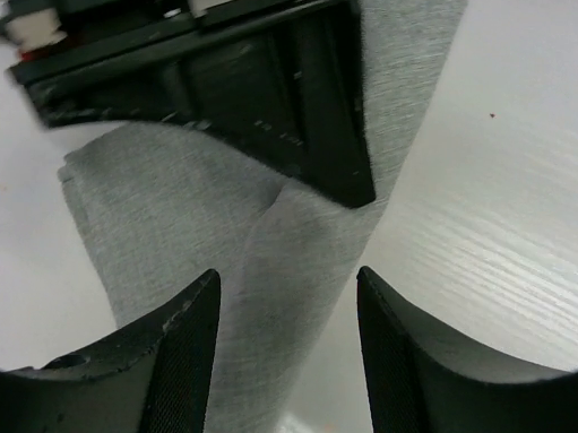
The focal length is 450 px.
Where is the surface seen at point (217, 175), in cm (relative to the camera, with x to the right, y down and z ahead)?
(-3.6, -2.0, 22.4)

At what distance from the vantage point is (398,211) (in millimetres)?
204

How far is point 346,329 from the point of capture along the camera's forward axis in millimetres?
196

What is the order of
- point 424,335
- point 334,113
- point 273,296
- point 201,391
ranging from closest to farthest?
point 424,335 < point 201,391 < point 334,113 < point 273,296

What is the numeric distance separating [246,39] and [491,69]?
0.445ft

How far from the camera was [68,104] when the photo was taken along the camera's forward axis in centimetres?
11.4

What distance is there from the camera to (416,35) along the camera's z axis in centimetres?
19.2

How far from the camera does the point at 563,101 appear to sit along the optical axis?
7.91 inches

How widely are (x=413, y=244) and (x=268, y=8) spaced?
118 millimetres

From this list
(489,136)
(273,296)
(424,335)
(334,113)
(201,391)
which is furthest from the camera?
(489,136)

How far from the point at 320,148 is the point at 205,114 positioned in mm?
45

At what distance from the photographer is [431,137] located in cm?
20.9

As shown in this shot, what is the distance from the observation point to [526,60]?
0.683 ft

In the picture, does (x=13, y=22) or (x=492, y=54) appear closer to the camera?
(x=13, y=22)

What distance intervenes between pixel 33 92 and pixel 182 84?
3.8 cm

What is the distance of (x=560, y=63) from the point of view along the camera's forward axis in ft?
0.673

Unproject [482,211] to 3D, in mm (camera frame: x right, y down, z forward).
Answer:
(86, -2, 197)

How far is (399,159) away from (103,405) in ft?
0.536

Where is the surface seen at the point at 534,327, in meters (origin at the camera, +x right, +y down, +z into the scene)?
(0.102, 0.046, 0.182)

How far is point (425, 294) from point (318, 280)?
1.93 inches

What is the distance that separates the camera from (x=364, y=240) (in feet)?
0.635

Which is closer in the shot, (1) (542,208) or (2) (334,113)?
(2) (334,113)
